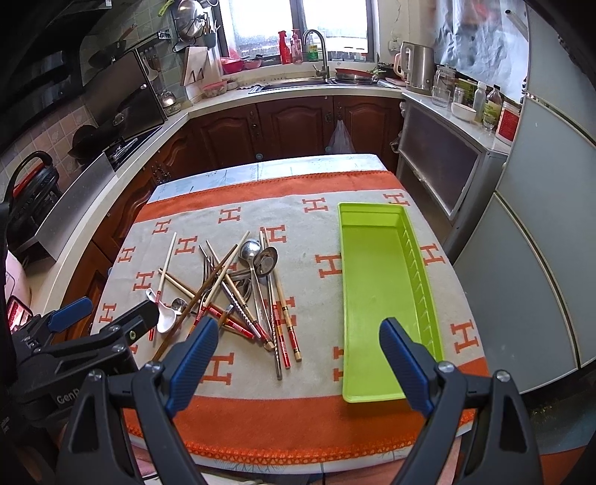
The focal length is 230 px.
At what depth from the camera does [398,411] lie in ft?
0.68

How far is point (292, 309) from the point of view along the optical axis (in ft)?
1.01

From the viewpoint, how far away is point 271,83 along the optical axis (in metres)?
1.15

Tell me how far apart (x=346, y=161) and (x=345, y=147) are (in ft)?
1.94

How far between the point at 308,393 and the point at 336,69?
4.718 feet

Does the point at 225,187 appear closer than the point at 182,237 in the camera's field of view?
No

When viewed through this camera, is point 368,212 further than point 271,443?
Yes

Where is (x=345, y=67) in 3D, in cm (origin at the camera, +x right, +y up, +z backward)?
(31.9, 128.1, -112.4)

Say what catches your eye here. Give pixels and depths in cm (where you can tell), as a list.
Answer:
- table (261,167): 56.7 cm
- sink (317,80): 109.6 cm
- stove (112,149)
- fridge (551,223)
- empty green tray (380,291): 31.1 cm

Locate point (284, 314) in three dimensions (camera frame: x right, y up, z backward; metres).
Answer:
(-0.020, -0.078, -0.302)

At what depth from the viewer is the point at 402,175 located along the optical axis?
3.659 ft

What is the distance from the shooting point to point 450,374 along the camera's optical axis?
0.07m

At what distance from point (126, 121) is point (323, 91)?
2.885 ft

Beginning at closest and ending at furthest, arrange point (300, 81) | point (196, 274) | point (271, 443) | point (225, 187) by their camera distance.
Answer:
1. point (271, 443)
2. point (196, 274)
3. point (225, 187)
4. point (300, 81)

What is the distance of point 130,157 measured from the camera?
576 mm

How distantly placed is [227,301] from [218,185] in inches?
13.40

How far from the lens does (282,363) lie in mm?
262

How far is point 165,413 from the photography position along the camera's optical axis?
0.05 m
